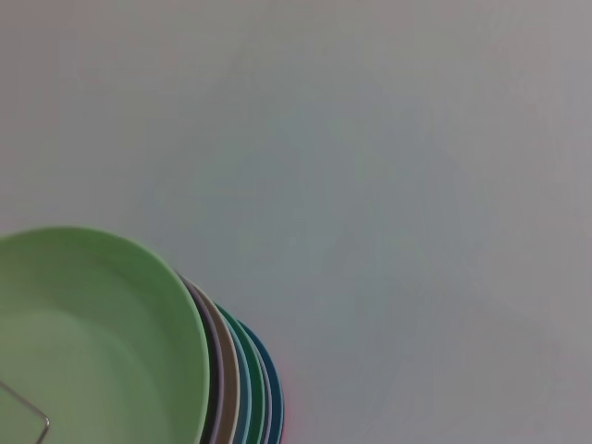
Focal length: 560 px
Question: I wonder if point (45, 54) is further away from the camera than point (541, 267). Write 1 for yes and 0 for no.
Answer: 1

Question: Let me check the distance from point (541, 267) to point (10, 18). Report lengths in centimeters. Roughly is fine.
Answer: 66

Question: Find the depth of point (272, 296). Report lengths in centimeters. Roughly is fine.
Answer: 56

